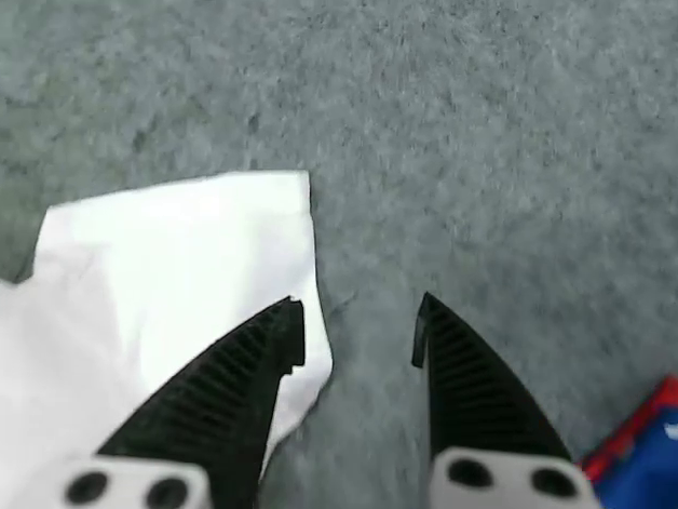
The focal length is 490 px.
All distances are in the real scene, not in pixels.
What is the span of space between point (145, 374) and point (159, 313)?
0.088 ft

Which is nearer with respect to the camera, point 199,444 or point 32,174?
point 199,444

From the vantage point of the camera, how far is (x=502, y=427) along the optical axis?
8.8 cm

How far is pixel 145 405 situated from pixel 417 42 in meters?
0.164

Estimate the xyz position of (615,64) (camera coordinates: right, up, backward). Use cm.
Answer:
(11.1, 7.6, -19.7)

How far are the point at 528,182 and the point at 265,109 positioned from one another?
4.35 inches

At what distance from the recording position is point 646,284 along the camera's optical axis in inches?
8.20

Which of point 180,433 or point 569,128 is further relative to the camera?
point 569,128

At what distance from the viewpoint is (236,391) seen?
0.099 meters

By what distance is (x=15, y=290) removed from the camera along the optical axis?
7.93 inches

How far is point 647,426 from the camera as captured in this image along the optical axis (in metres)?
0.189

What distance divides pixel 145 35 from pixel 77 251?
0.090 meters

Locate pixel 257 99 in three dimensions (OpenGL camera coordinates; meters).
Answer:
(-0.032, 0.061, -0.193)

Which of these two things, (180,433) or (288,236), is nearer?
(180,433)

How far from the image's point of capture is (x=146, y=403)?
9.4cm

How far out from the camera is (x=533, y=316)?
20.8 cm

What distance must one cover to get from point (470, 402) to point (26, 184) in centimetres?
19.2

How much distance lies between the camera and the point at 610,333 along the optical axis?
210 millimetres

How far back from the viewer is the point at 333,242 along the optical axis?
20.1 centimetres

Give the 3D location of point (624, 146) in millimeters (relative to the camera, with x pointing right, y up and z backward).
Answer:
(116, 44, -201)

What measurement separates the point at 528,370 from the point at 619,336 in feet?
0.134
